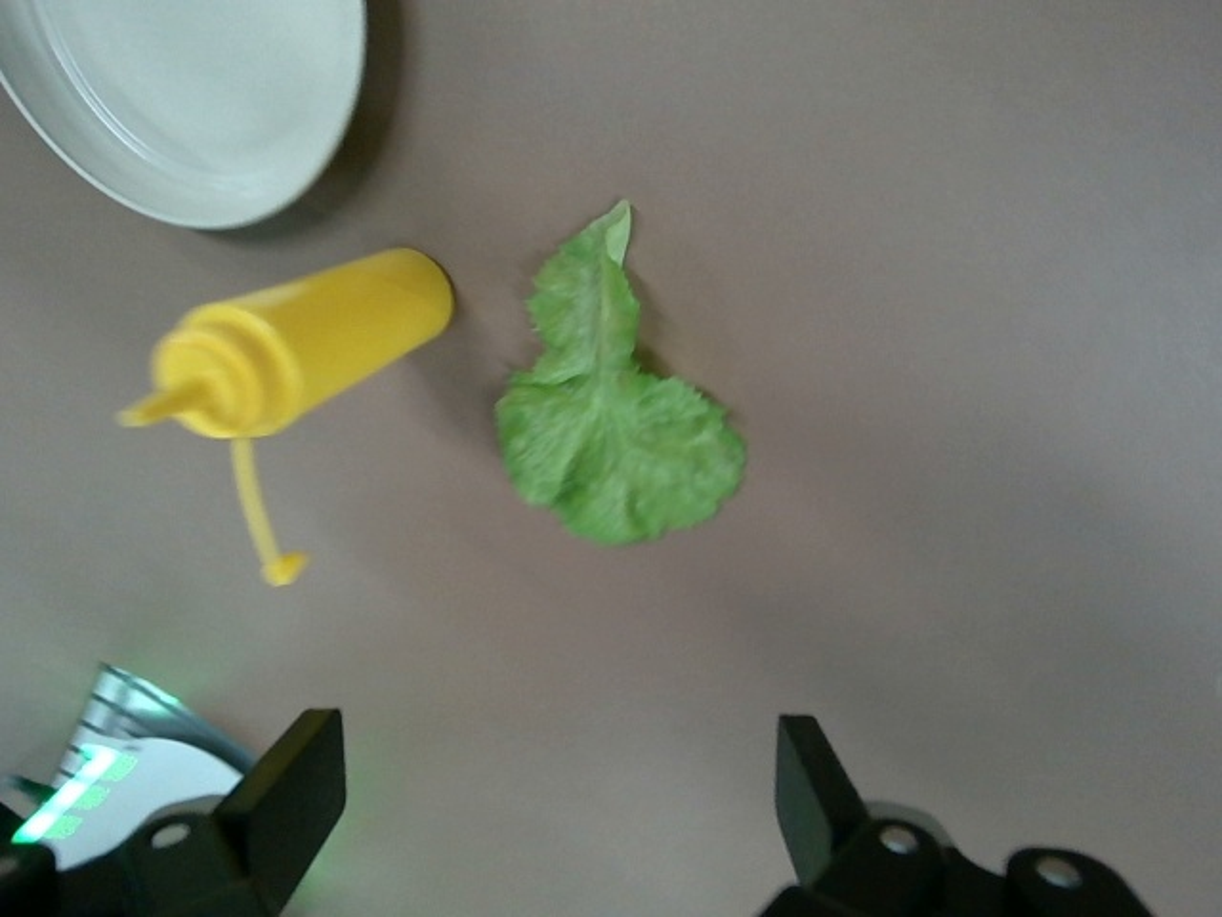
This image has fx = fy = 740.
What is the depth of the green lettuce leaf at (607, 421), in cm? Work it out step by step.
Actual size: about 14.5 cm
Edges: (537, 275), (661, 533)
Size in the image = sqrt((661 - 537)^2 + (533 - 275)^2) = 286 px
Depth = focal length * actual size / size in the image = 740 * 14.5 / 286 = 37.5 cm
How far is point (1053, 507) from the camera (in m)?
0.34
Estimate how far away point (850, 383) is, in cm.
34.1
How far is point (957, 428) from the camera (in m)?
0.34
